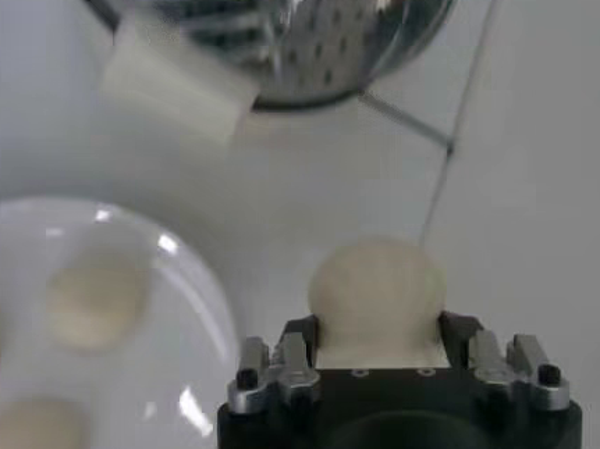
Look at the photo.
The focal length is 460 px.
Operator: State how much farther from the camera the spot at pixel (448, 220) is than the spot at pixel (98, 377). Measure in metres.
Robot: 0.131m
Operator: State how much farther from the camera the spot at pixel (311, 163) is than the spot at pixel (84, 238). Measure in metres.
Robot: 0.091m
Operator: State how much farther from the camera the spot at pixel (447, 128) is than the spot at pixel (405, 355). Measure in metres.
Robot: 0.389m
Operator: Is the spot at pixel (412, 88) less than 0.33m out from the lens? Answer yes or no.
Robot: no
